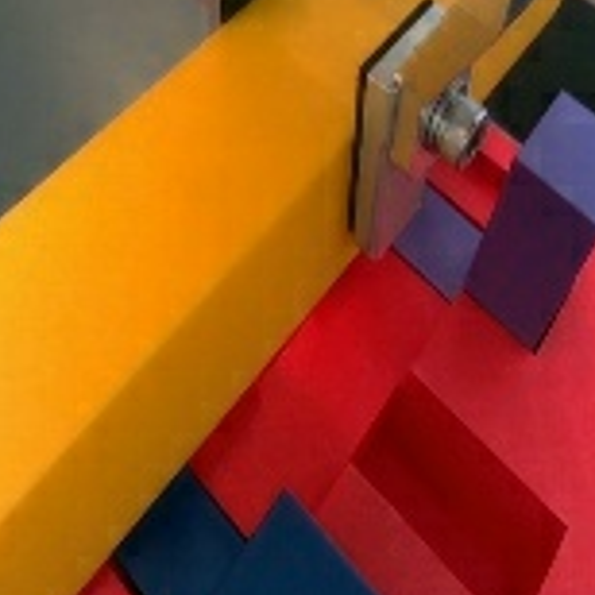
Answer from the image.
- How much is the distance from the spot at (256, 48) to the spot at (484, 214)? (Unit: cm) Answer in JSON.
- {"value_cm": 15.8}
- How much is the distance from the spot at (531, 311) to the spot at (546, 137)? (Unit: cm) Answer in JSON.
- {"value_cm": 4.6}
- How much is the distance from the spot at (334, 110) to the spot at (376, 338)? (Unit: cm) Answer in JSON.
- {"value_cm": 11.9}
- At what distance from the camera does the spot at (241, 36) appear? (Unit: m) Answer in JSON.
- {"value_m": 0.126}
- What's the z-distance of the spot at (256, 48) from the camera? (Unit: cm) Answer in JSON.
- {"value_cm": 12.5}
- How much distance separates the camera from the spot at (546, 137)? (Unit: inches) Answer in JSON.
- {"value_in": 7.3}
